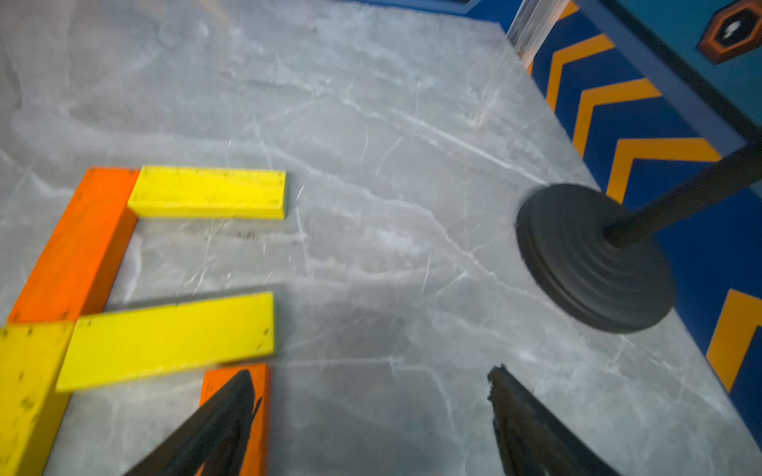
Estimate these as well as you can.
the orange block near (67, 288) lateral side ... Left.
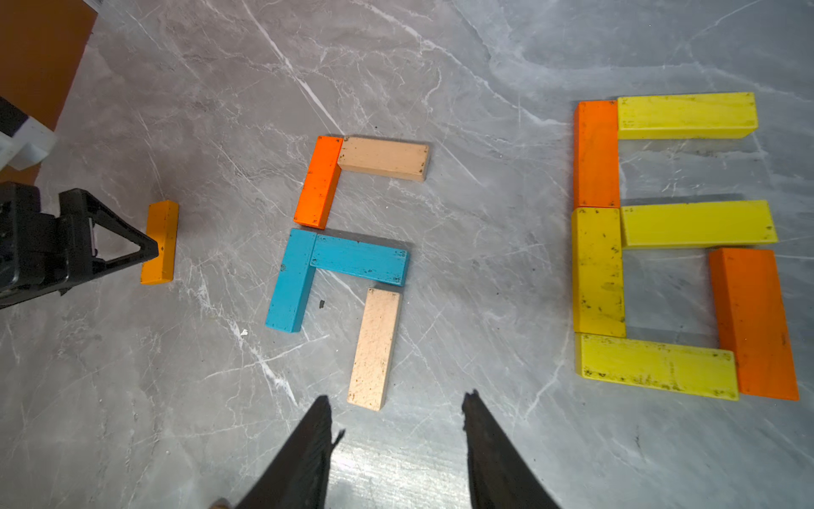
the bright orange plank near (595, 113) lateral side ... Right.
